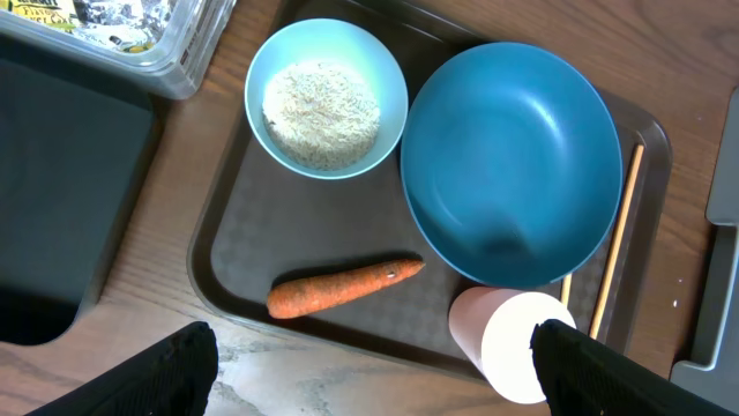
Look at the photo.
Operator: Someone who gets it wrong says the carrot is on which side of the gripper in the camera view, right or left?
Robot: Right
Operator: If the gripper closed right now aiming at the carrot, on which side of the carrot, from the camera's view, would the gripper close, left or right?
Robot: Right
